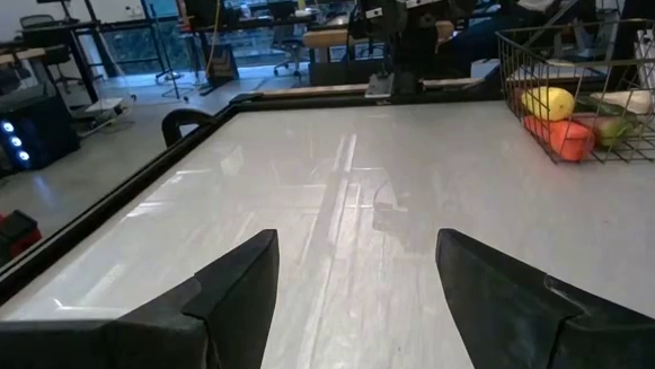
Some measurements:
1. The spot at pixel column 386, row 166 to the spot at pixel column 15, row 156, how far, in meters?
Straight line: 3.53 m.
2. How far into the scene is the spot at pixel column 250, row 266, counting from the camera, in meters?
Roughly 0.08 m.
3. Camera-wise, the spot at pixel column 97, row 102 or the spot at pixel column 391, row 297, which is closer?
Going with the spot at pixel column 391, row 297.
